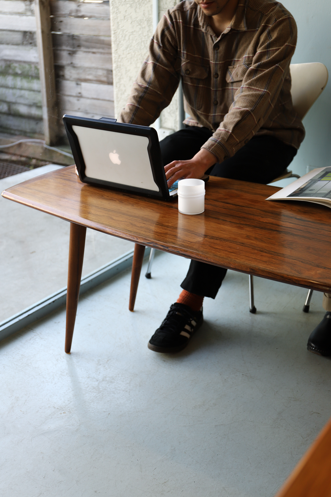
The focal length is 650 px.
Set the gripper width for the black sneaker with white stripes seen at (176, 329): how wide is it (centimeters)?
Something like 11.3 cm.
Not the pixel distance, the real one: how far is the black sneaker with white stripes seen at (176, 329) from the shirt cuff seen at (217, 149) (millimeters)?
Around 638 mm, point to point.
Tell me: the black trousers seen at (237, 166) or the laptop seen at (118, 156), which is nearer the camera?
The laptop, it seems.
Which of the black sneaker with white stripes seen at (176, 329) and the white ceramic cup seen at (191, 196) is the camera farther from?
The black sneaker with white stripes is deeper.
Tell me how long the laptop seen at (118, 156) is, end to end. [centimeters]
36.3 cm or so.
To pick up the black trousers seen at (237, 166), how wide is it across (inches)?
Around 14.2 in across.
